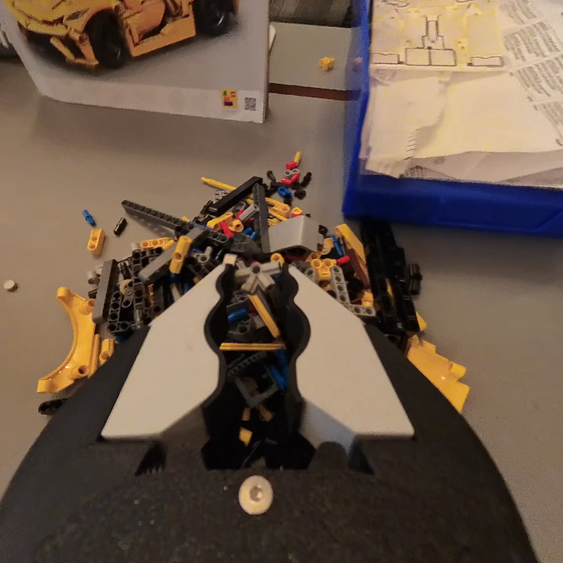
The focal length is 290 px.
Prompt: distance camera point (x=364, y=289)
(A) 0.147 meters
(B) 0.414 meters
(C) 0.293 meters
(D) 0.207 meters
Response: (D)

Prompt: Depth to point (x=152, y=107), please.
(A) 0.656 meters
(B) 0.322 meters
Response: (B)

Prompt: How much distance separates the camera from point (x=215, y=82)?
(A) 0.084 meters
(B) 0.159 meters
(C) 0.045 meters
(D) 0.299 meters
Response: (D)

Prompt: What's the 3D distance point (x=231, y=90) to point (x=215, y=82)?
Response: 0.018 meters

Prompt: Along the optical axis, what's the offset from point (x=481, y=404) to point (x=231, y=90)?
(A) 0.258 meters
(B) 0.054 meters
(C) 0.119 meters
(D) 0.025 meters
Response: (C)

